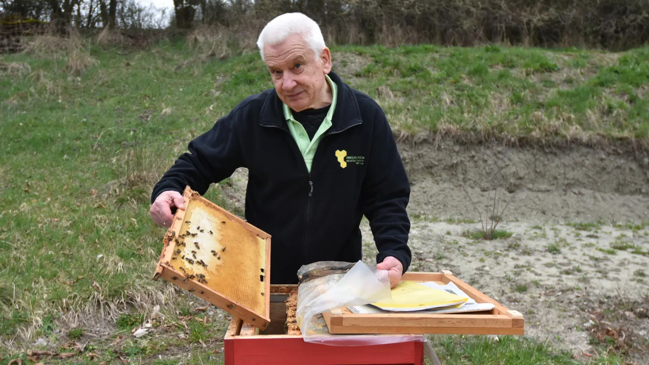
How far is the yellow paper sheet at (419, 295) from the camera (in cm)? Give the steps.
Edge pixels: (375, 302), (466, 301)
Real span ≈ 33.3 cm
Span in the image = √((466 - 375)² + (302 - 301)²) = 91 px
Focal length ≈ 550 px
Distance from the camera = focal length · real span / span in the image = 550 · 33.3 / 91 = 201.3 cm
